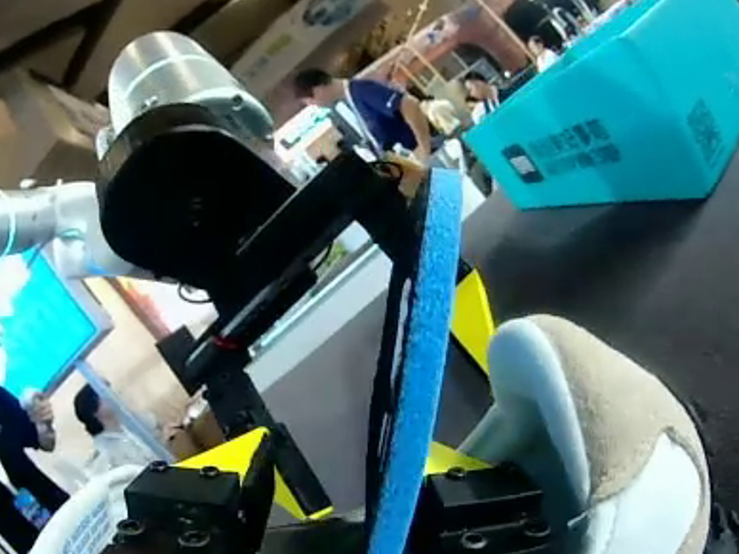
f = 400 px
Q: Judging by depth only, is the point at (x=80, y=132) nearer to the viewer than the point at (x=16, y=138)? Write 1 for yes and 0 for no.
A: 0
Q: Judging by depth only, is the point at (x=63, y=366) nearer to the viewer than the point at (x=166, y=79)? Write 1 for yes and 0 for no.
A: 0
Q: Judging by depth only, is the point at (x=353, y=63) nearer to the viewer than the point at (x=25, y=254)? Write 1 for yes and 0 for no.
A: 0
